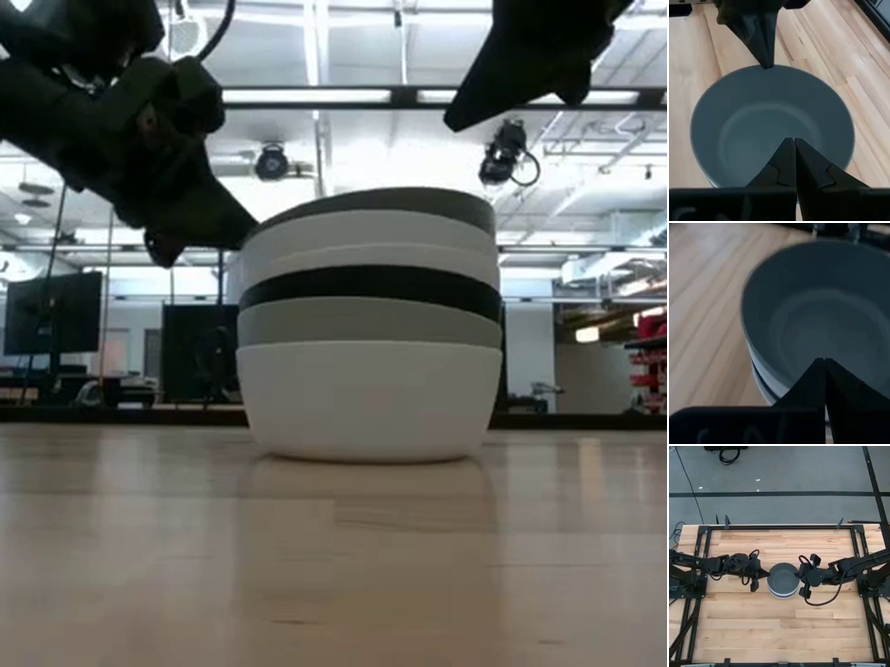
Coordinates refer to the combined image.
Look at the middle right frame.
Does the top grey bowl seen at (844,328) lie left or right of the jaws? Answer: Right.
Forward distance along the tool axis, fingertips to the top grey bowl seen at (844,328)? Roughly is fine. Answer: 11cm.
